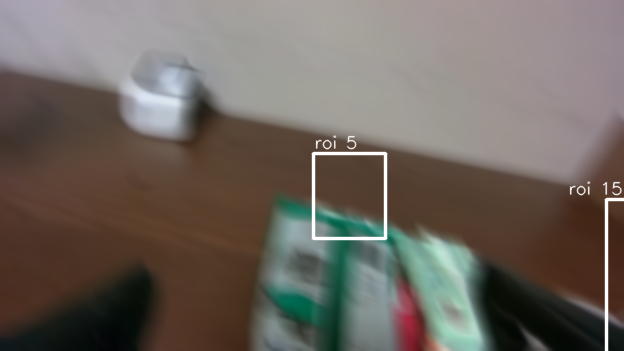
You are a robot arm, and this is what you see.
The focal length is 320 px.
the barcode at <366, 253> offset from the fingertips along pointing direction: 0.190 m
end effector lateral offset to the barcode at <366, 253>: right by 0.057 m
